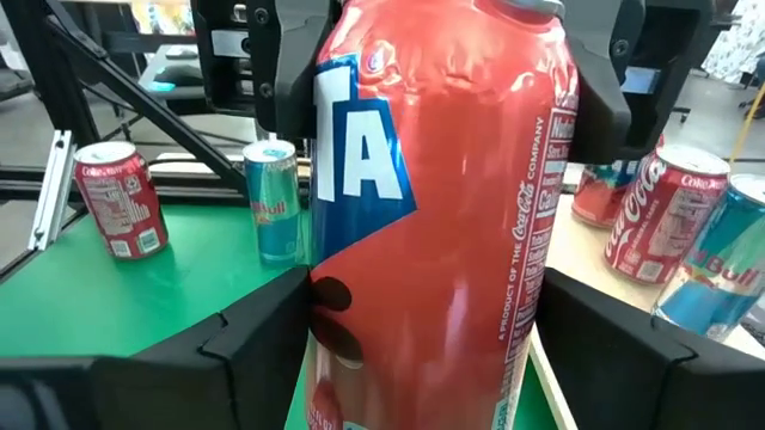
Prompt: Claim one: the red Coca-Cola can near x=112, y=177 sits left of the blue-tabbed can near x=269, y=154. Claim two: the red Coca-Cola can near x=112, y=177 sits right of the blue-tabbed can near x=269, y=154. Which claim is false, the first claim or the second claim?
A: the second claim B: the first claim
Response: A

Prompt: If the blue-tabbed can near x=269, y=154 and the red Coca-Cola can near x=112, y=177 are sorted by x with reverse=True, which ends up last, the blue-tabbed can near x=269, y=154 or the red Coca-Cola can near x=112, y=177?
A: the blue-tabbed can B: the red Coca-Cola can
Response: B

